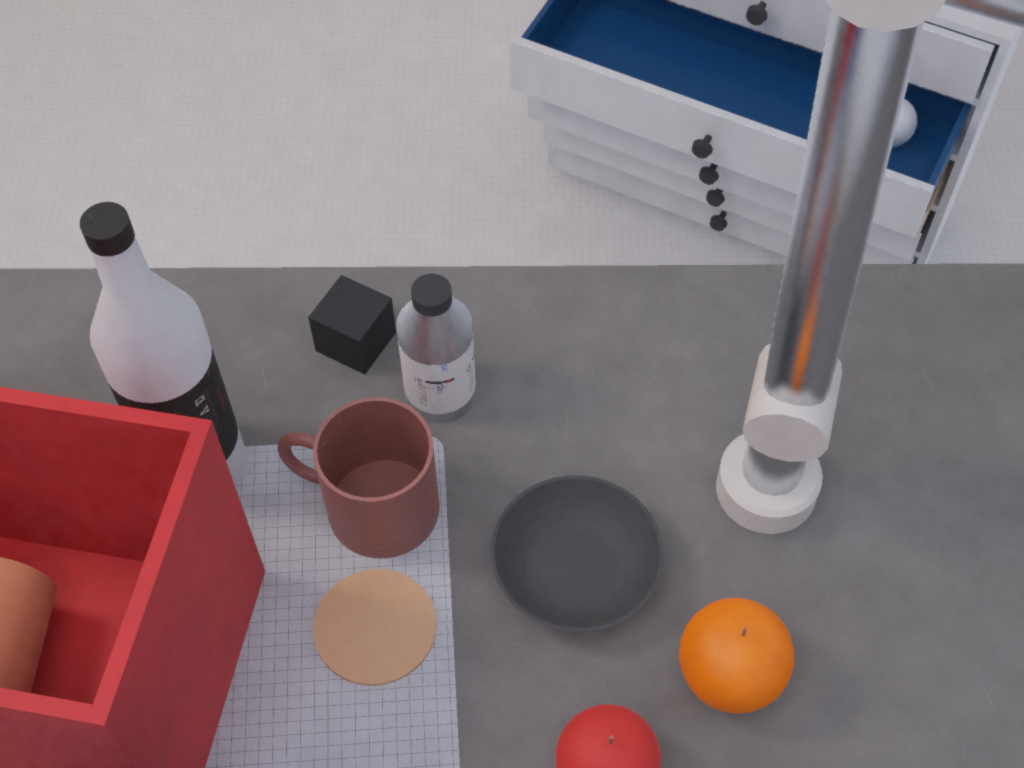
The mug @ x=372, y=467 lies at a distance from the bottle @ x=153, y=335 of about 24 cm.
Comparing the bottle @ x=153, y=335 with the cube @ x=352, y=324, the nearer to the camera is the bottle.
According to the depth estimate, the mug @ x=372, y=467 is 111 cm from the camera.
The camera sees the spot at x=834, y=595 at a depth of 106 cm.
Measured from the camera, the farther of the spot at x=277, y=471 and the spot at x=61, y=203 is the spot at x=61, y=203.
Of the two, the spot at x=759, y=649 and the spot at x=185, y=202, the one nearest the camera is the spot at x=759, y=649.
